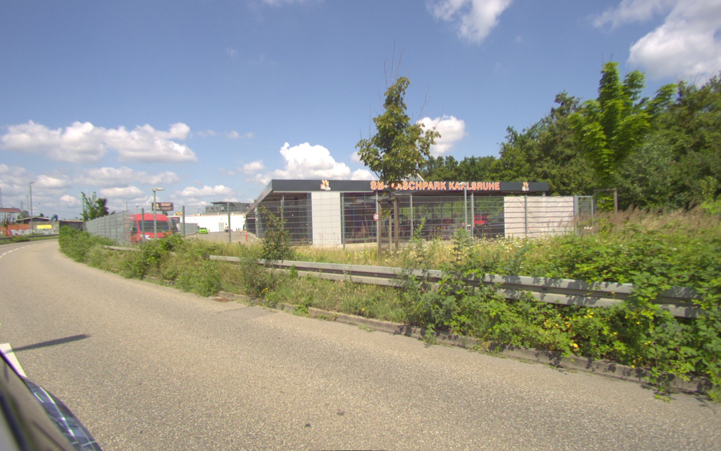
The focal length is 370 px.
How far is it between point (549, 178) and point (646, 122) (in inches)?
971

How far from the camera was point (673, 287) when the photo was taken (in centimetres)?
384

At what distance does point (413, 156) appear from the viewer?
343 inches

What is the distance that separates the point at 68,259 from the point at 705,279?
27714 mm

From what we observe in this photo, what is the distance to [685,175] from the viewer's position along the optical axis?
19.8 metres

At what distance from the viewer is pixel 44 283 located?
37.9 feet

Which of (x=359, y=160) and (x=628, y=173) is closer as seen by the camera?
(x=359, y=160)

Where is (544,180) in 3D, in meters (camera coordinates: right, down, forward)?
(16.69, -3.74, 33.00)

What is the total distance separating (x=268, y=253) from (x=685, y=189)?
75.2 feet

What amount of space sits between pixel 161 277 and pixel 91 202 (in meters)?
45.7

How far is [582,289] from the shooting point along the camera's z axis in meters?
4.38

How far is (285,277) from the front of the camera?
766 cm

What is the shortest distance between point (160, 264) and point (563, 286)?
10733 millimetres

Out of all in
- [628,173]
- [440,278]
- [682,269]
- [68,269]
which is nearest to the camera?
[682,269]

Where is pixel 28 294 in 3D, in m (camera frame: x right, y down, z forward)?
(-8.35, 1.74, 9.60)

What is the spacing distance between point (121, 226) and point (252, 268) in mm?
14674

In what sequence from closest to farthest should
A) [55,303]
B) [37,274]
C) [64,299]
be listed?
1. [55,303]
2. [64,299]
3. [37,274]

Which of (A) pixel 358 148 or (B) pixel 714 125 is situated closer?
(A) pixel 358 148

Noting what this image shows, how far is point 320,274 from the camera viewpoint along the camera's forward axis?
713cm

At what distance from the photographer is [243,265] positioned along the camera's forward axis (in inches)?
315

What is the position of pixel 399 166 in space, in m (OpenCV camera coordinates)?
(1.04, -1.32, 8.75)

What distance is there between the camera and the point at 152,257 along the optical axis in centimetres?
1159
